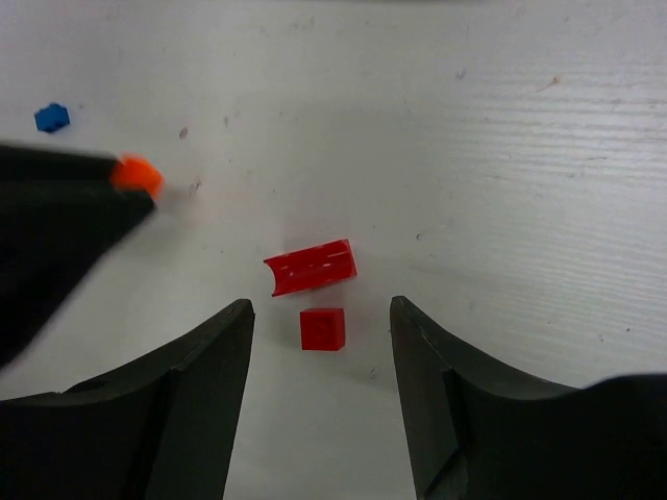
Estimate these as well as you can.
Is there more horizontal room between the stray blue brick at <52, 119> and the right edge of the photo than between it and the left edge? -> yes
Asked to hand over the left-hand one of the two as seen in the picture, which would you give, the small red lego at <323, 325> or the stray blue brick at <52, 119>? -> the stray blue brick
If a banner gradually covered the image from the bottom up, which of the small red lego at <323, 325> or the stray blue brick at <52, 119> would be hidden first? -> the small red lego
